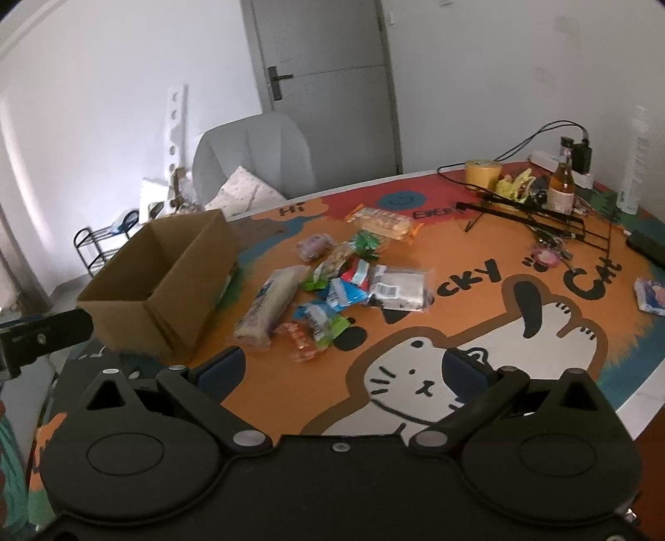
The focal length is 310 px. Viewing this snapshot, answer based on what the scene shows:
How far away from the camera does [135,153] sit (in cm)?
165.4

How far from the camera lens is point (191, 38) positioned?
1358 mm

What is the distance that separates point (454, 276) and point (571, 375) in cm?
32.3

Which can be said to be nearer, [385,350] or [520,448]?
[520,448]

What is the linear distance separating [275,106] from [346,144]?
1.822ft

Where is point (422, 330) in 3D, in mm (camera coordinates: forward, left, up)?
(321, -87, -60)

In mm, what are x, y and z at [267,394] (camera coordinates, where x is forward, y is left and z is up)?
(284, 72, -118)

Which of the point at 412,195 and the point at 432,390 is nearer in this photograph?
the point at 432,390

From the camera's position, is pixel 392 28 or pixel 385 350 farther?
pixel 392 28

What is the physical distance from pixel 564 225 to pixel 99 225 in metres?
2.671

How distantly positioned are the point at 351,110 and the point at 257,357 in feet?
6.416

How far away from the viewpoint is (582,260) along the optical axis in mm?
358

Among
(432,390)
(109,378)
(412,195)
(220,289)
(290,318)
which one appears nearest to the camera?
(109,378)

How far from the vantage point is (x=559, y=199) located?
17.23 inches

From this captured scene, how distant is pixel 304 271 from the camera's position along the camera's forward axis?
1.319 feet

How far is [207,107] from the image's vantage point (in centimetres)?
164.8

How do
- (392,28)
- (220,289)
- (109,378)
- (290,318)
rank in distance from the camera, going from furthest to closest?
(392,28) > (220,289) > (290,318) > (109,378)

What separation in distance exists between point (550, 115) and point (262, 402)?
1.030 m

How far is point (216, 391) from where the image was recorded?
0.102m

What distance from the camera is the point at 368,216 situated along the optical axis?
1.472 ft

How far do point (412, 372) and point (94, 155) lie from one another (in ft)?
7.914

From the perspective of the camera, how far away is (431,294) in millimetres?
362

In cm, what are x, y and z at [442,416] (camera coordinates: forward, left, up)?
(23.8, -8.7, -12.2)
